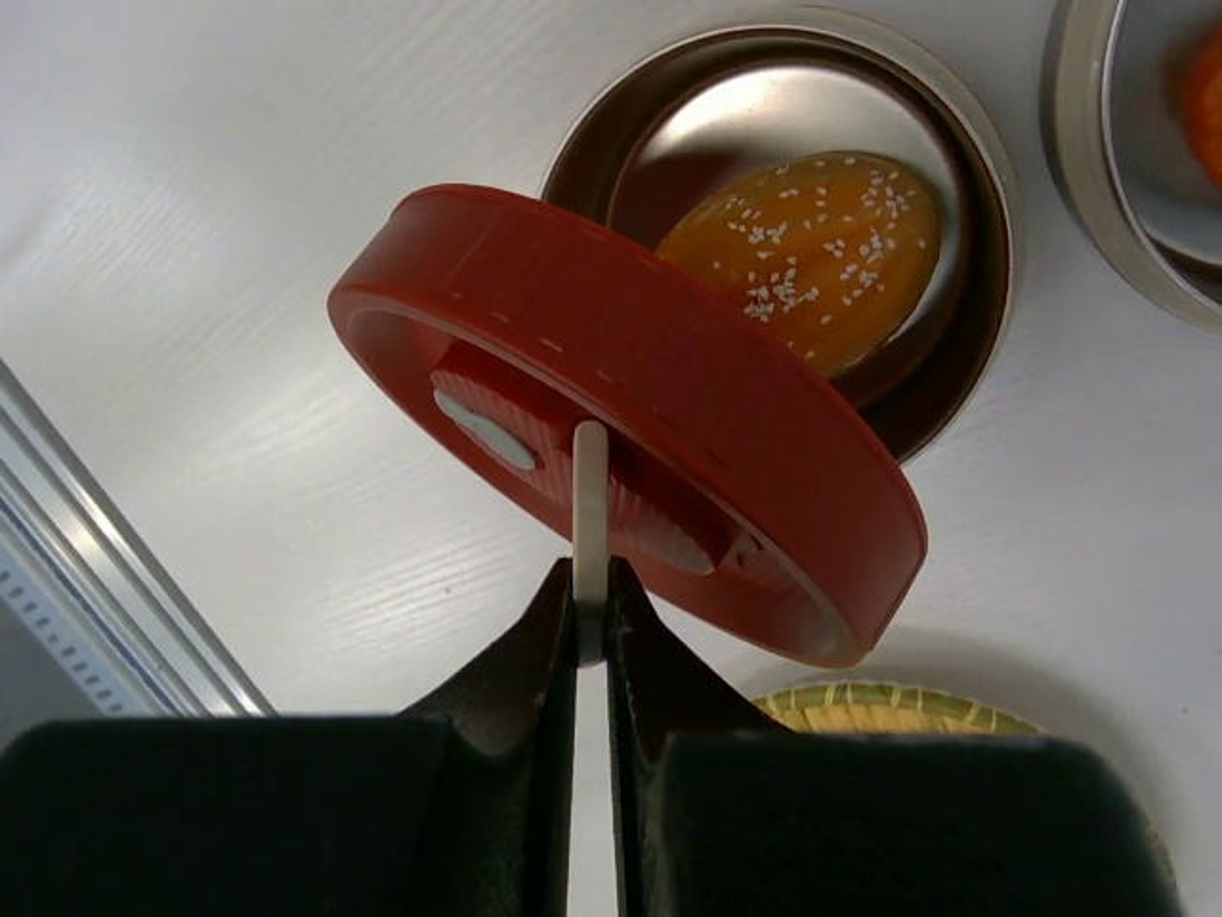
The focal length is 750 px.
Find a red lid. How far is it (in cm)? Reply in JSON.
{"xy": [510, 323], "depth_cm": 9.6}
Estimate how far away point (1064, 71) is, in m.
0.149
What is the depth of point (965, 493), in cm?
22.5
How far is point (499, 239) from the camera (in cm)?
10.1
